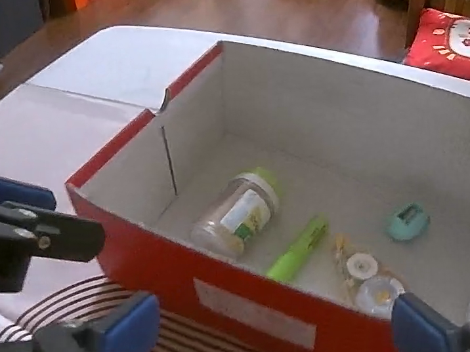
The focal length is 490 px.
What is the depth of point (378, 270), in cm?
36.4
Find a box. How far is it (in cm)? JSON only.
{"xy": [354, 143], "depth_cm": 43.7}
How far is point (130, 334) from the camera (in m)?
0.106
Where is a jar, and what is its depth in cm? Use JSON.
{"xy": [249, 202], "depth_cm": 37.4}
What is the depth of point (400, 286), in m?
0.346
